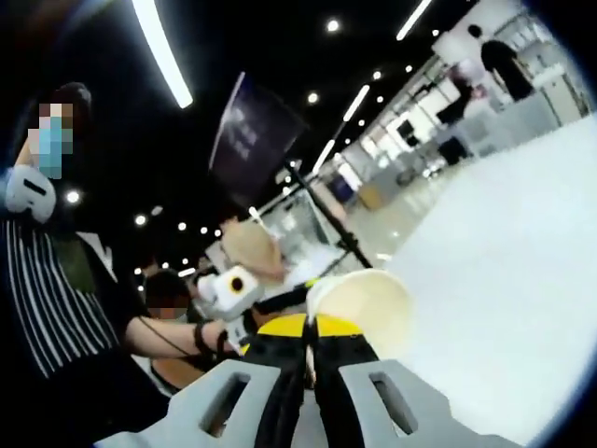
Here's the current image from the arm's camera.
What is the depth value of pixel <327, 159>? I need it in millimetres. 6325 millimetres.
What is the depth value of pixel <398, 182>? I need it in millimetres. 5198 millimetres.
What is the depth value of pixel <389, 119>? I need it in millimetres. 5170 millimetres.
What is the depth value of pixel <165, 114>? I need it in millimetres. 1526 millimetres.
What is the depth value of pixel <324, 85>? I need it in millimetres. 3048 millimetres.
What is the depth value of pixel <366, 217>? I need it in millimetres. 5591 millimetres.
